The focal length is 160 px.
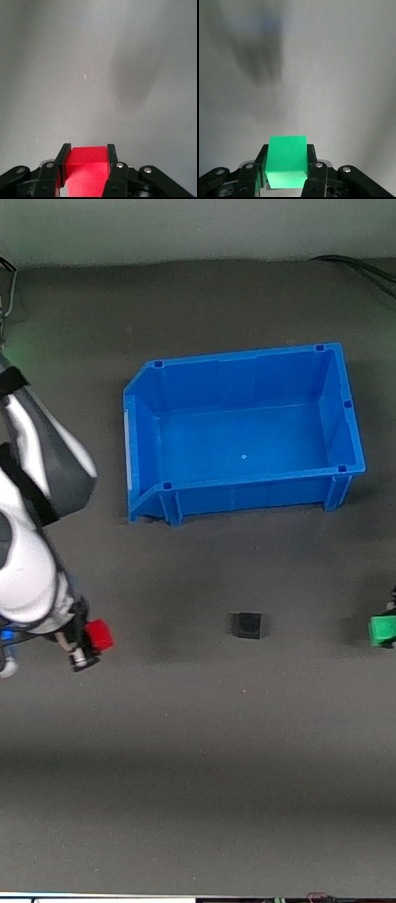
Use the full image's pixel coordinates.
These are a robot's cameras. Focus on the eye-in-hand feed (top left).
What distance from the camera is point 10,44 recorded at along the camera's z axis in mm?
257

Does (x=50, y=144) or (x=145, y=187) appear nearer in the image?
(x=145, y=187)

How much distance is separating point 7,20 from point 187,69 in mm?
294

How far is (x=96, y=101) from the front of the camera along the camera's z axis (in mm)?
264

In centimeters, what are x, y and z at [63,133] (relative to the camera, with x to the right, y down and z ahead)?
(-6.3, 6.1, 27.8)

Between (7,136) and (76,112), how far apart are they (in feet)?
0.456

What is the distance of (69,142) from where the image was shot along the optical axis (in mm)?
280

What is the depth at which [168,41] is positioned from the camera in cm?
23.9

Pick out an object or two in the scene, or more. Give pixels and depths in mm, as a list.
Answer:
- red cube (86,170): 120 mm

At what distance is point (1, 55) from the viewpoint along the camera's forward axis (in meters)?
0.262

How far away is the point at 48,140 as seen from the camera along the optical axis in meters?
0.283

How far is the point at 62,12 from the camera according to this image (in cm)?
24.3

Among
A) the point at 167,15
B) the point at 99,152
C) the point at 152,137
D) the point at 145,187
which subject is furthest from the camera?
the point at 152,137

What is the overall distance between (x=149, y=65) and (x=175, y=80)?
4.7 cm

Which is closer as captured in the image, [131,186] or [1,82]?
[131,186]

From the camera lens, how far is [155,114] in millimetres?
260

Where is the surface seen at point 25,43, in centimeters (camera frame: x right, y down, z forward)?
(-11.9, -8.9, 25.5)

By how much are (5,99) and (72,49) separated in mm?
147
